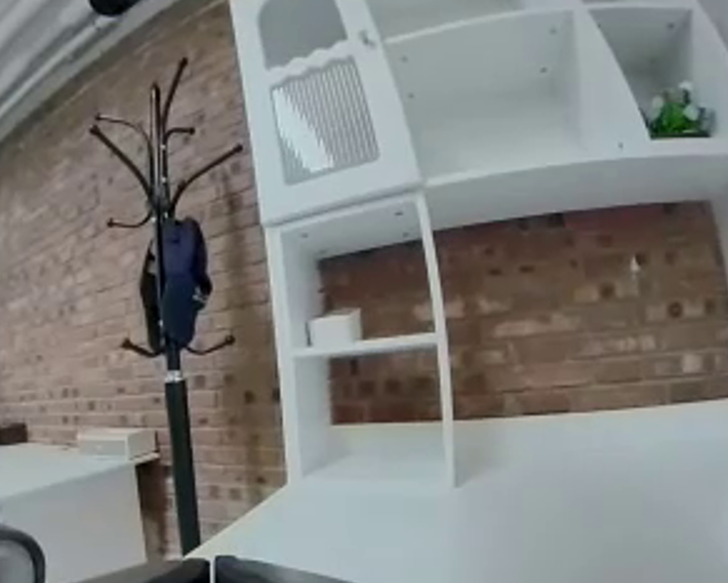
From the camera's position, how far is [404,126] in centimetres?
70.8

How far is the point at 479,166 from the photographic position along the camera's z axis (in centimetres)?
93.4

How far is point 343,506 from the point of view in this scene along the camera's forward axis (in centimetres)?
54.0

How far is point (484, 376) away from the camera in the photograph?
0.927m

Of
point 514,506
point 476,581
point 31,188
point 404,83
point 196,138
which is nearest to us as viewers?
point 476,581

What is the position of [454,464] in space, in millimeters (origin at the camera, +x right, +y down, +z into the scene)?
(164, 277, 623)

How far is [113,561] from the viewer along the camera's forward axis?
2.464 feet

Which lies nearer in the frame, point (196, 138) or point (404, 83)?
point (404, 83)

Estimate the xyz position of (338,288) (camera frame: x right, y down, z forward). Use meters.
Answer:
(-0.063, -0.007, 1.018)

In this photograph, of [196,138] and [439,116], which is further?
[196,138]

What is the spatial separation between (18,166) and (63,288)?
0.915 metres

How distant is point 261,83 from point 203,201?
1.649 feet

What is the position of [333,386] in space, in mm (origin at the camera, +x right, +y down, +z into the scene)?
(-70, 245, 981)

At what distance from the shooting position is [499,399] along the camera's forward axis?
2.997ft

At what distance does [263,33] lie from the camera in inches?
32.14

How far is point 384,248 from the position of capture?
101.7 cm

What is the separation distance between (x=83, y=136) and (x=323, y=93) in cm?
129.8

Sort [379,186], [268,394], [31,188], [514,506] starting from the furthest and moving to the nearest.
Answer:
[31,188] > [268,394] > [379,186] > [514,506]

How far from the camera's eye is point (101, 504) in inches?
29.99

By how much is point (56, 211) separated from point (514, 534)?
6.254 feet

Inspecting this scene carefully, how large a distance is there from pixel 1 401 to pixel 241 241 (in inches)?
62.65

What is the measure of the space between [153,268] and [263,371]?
1.407 feet
